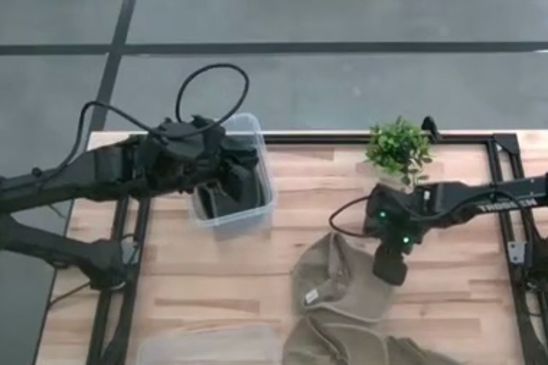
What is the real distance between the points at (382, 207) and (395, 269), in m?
0.137
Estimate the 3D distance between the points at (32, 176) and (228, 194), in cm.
27.8
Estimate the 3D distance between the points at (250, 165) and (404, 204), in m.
0.284
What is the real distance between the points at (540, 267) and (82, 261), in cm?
87.5
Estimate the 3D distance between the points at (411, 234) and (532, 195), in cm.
24.2
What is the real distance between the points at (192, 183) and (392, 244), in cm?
41.5
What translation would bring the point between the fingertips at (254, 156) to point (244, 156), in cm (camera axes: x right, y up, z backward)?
-1.8, 0.0, -0.1
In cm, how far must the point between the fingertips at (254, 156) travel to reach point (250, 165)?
3.6
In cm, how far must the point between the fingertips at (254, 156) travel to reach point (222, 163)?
9.3
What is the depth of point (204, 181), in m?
0.738
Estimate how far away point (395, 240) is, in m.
0.908
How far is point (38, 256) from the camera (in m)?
0.806
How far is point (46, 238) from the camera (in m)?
0.805
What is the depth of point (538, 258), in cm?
88.8
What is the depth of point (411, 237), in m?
0.884
